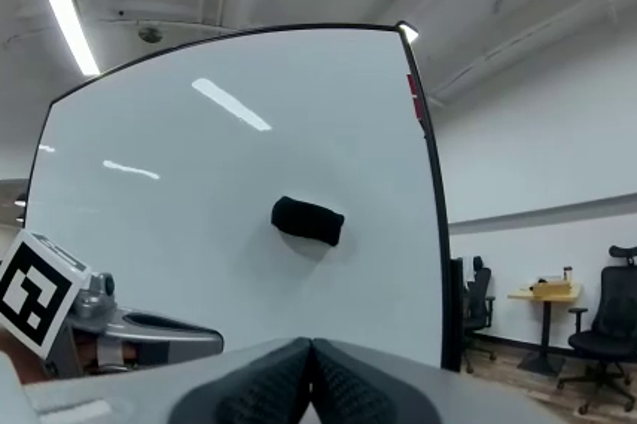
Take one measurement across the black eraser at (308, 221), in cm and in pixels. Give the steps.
True span ≈ 11.7 cm
Endpoints: (271, 212), (341, 229)
Apparent span = sqrt((341 - 271)^2 + (229 - 212)^2) = 72 px
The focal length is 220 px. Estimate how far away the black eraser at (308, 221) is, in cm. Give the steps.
Depth = focal length * true span / apparent span = 220 * 11.7 / 72 = 35.8 cm
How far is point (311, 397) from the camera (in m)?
0.10
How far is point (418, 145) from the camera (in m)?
0.41
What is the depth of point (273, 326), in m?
0.37
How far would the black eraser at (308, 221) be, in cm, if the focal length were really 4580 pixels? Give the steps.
Depth = focal length * true span / apparent span = 4580 * 11.7 / 72 = 744.2 cm
